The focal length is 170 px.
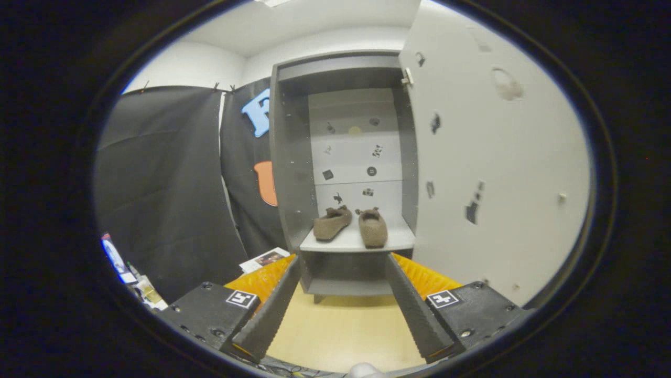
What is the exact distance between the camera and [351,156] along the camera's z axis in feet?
2.224

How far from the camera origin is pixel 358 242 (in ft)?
1.531

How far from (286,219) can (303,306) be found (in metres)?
0.456

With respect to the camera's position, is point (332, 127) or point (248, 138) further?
point (248, 138)

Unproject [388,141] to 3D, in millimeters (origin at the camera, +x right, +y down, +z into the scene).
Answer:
(199, -234, 650)

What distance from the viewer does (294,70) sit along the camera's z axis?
385mm

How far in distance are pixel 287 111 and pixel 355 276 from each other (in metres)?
0.695

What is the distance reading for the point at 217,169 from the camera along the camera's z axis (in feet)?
2.967

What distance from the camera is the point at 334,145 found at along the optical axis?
67.8 cm

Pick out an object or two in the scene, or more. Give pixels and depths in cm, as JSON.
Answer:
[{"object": "tall grey shoe cabinet", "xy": [289, 157], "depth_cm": 48.0}]

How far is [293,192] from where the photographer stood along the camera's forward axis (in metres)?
0.495

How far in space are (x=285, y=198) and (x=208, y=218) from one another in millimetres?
789

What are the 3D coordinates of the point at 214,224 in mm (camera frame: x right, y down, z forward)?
(-805, 244, 833)

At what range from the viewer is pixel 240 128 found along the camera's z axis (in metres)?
0.918

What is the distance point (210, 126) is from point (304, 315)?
53.49 inches

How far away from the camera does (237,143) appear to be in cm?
92.4

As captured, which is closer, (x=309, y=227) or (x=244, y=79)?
(x=309, y=227)

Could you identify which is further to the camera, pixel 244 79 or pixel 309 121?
pixel 244 79
